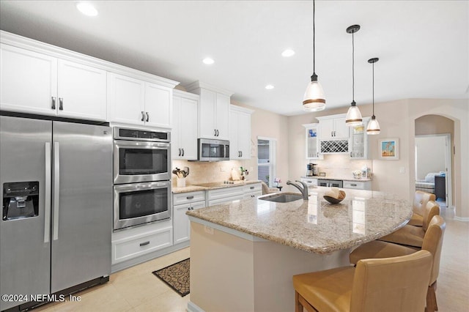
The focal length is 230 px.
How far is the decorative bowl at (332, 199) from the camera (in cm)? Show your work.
Edges: (323, 196), (342, 200)
True size ~ 19.3 cm
Apparent size = sqrt((342 - 323)**2 + (200 - 196)**2) = 19 px
Depth = focal length * true size / apparent size = 230 * 19.3 / 19 = 233.6 cm
